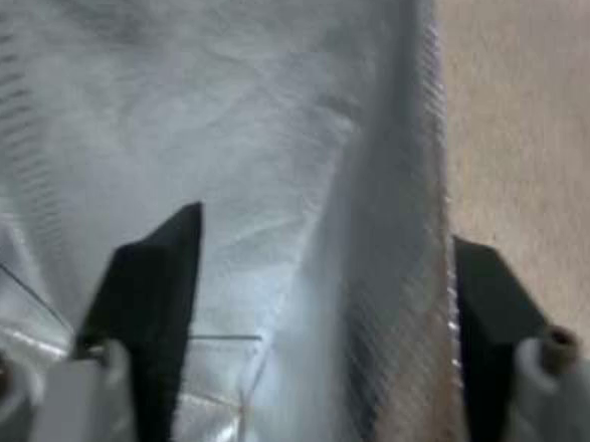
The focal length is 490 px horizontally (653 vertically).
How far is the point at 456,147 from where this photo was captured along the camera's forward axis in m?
0.49

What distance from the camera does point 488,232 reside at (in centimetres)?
45.6

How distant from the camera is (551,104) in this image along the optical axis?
1.849 ft

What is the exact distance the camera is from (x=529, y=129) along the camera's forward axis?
531mm

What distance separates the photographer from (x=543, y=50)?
0.60 metres

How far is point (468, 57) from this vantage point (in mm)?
551

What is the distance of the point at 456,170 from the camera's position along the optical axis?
476 millimetres

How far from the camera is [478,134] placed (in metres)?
0.51
